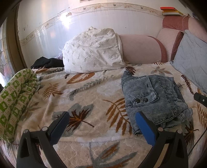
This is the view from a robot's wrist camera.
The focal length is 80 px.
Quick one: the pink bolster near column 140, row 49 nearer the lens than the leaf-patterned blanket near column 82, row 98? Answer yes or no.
No.
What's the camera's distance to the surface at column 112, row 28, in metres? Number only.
0.606
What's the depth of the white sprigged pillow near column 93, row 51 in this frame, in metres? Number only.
0.404
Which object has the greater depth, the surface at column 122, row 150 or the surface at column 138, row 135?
surface at column 138, row 135
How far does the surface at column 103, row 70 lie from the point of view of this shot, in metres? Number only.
0.441
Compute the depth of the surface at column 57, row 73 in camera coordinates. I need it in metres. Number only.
0.470
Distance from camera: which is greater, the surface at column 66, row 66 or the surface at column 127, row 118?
surface at column 66, row 66
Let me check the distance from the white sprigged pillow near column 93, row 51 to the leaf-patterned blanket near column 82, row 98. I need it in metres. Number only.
0.267
